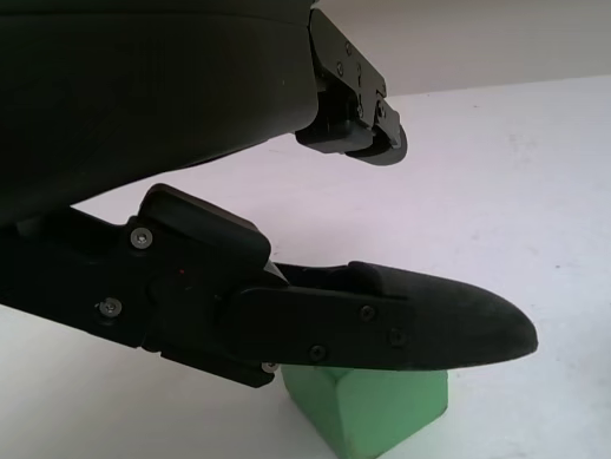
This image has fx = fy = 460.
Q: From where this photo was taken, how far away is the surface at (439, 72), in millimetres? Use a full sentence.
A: The distance from the camera to the surface at (439, 72) is 496mm.
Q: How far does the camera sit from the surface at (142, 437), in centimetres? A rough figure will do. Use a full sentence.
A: The range from the camera to the surface at (142, 437) is 20cm.
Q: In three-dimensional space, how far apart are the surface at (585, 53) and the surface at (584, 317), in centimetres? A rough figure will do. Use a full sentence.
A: The 3D distance between the surface at (585, 53) and the surface at (584, 317) comes to 34cm.
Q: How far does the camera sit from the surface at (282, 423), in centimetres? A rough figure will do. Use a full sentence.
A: The distance between the lens and the surface at (282, 423) is 20cm.
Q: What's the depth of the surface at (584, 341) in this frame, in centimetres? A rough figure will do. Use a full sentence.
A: In camera coordinates, the surface at (584, 341) has a depth of 21cm.
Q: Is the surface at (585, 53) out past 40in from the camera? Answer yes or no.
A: No.
